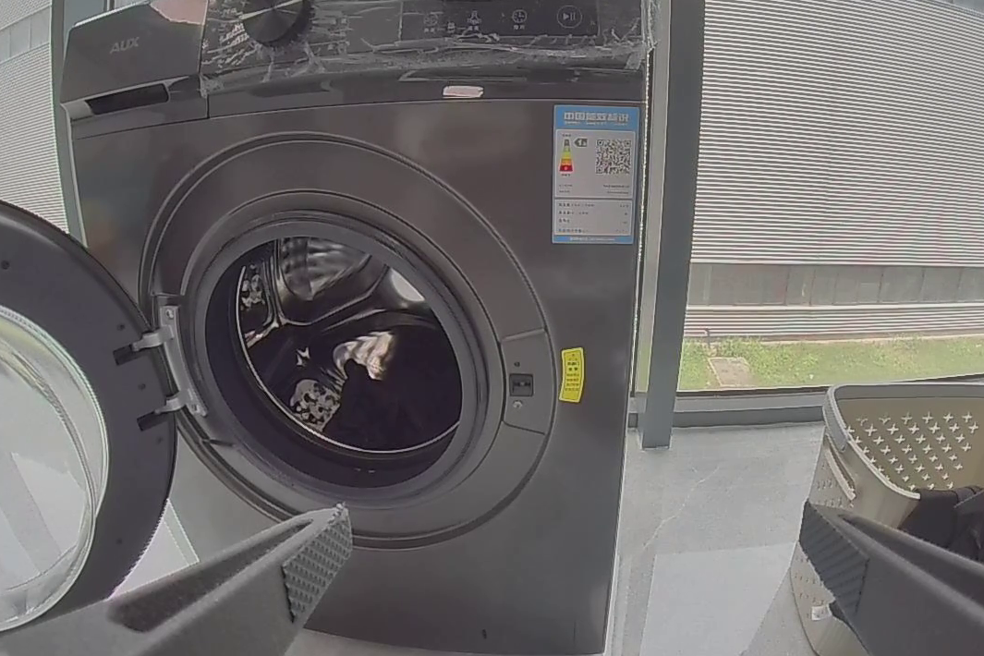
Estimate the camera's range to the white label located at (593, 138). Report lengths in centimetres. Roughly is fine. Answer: Approximately 37 centimetres.
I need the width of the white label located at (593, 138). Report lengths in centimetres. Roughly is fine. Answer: I'd put it at 7 centimetres.
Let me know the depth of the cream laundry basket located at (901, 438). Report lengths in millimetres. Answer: I'd say 648 millimetres.
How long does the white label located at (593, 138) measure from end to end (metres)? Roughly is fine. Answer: close to 0.11 metres
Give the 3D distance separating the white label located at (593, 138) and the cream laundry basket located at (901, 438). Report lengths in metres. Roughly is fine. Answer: approx 0.70 metres
